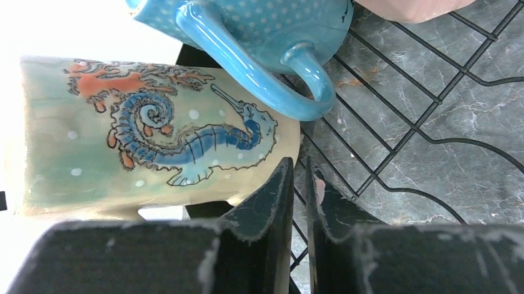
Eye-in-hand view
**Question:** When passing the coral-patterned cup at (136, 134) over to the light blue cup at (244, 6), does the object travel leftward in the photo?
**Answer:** No.

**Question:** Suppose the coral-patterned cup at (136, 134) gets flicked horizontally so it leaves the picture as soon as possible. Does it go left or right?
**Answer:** Left.

